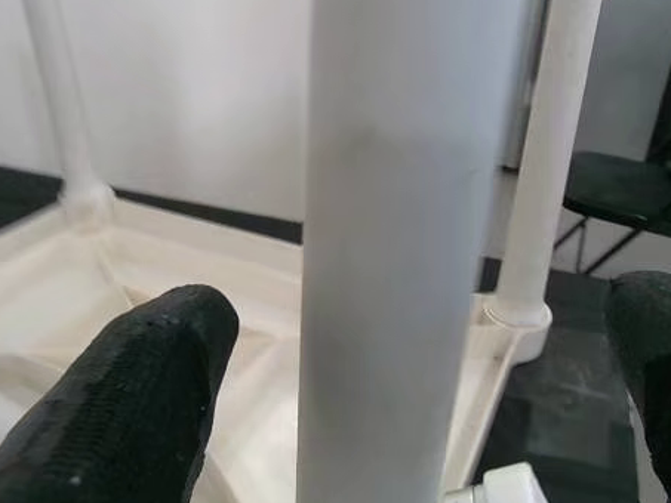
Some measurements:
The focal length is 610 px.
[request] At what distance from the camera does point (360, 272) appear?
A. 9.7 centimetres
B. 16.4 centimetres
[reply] A
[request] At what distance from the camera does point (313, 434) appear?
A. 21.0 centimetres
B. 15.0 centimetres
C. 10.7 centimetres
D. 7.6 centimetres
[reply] C
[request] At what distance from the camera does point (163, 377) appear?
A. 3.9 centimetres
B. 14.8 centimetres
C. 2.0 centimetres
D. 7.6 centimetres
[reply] D
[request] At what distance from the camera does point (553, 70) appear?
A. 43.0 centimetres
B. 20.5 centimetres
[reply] A
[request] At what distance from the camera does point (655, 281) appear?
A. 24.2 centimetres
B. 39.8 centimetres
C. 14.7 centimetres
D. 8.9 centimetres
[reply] D
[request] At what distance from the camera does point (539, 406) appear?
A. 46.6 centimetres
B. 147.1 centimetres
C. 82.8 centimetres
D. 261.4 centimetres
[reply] A
